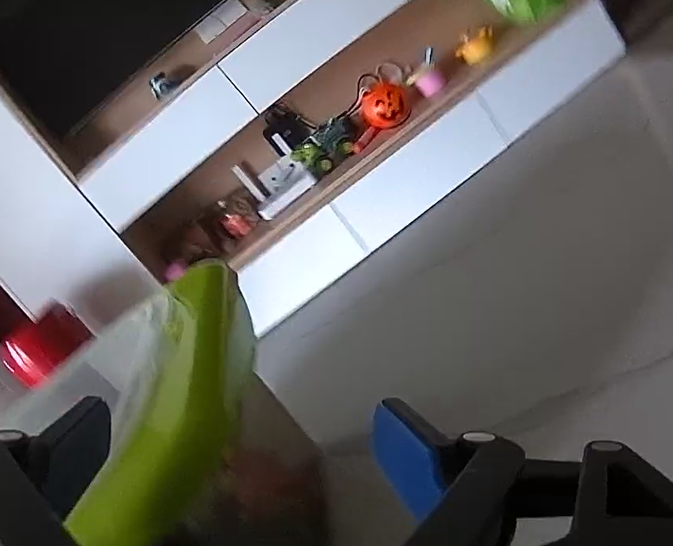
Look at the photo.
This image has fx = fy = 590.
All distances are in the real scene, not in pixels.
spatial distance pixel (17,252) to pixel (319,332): 1.52 m
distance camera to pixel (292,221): 1.79 m
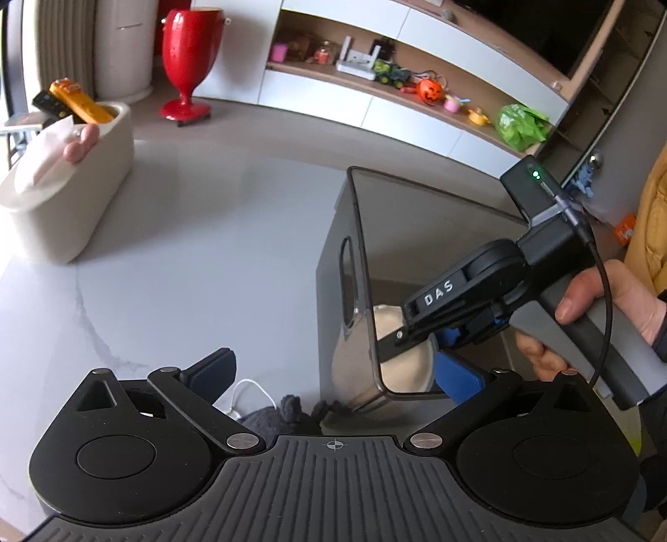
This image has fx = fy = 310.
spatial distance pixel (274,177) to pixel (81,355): 0.36 m
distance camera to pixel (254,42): 1.16 m
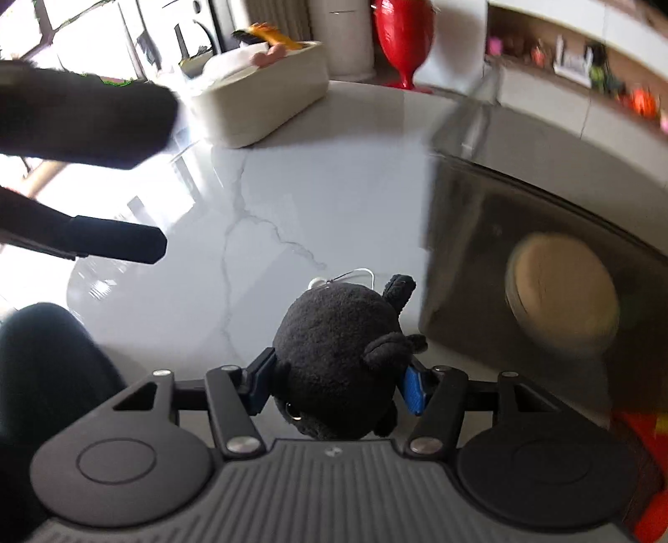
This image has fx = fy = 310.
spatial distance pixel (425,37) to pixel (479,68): 0.37 m
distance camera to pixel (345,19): 1.21 m
